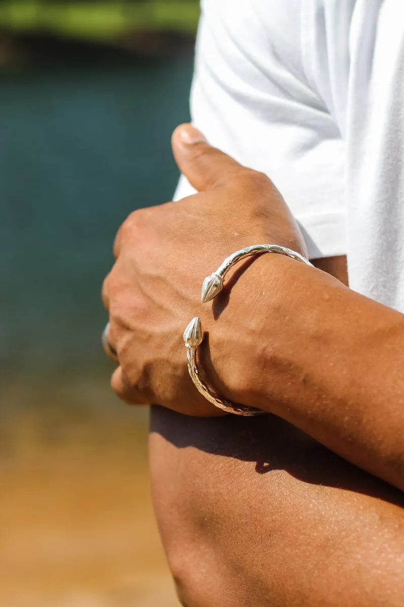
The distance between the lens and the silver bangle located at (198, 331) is 40 cm.
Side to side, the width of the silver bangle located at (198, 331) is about 6 cm.
